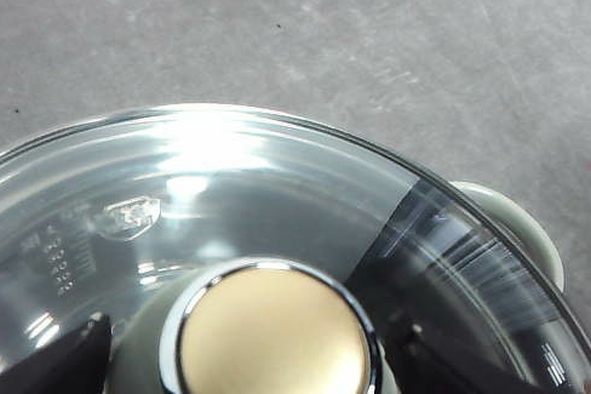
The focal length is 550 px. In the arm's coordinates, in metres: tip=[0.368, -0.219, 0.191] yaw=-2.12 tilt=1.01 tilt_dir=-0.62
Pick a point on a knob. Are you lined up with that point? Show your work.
Knob: pixel (270, 364)
Going straight down, the gripper lands at: (249, 331)
Gap right in the picture ≈ 0.001 m
Gap up in the picture ≈ -0.017 m
Picture right, in the arm's axes = (cos(yaw), sin(yaw)) = (cos(-2.12), sin(-2.12)) = (-0.522, -0.853)
Picture up, in the arm's axes = (-sin(yaw), cos(yaw)) = (0.853, -0.522)
Move = gap right · picture right + gap up · picture up = 0.001 · (-0.522, -0.853) + (-0.017) · (0.853, -0.522) = (-0.015, 0.008) m
Target = tip + move = (0.368, -0.219) + (-0.015, 0.008) = (0.353, -0.211) m
Distance to move = √((-0.015)² + 0.008²) = 0.017 m
Lined up (within 0.02 m)? 0.017 < 0.02, so yes
